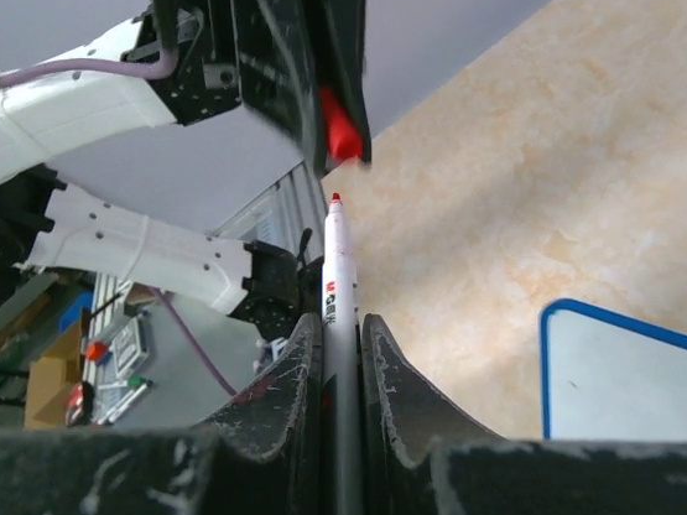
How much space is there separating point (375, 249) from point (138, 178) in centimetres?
39.9

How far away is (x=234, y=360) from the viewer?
2.475 feet

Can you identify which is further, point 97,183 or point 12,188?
point 97,183

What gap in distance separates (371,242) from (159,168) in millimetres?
363

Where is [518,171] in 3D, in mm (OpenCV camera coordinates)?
(195, -96, 589)

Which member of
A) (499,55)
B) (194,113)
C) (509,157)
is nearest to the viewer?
(194,113)

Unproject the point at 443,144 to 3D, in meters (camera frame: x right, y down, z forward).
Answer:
(0.129, -0.146, 0.683)

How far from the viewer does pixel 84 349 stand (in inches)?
41.51

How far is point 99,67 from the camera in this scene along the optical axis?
1.109 feet

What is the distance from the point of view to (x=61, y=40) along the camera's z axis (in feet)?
2.15

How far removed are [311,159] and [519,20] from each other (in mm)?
678

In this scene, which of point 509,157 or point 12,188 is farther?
point 509,157

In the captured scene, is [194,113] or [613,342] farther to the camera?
[194,113]

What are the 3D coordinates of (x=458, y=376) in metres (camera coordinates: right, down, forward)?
(0.114, 0.118, 0.528)

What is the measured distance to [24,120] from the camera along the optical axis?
0.37 metres

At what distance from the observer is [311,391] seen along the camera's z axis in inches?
3.60

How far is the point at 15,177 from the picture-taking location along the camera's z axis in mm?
446

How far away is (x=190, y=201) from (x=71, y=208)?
0.41 metres

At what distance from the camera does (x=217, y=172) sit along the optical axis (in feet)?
2.80

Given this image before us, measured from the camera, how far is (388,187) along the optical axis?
715 millimetres

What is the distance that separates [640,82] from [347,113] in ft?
1.55

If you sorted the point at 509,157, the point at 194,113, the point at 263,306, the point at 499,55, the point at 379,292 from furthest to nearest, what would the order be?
the point at 499,55 → the point at 379,292 → the point at 509,157 → the point at 263,306 → the point at 194,113

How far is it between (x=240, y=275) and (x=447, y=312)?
0.22 meters
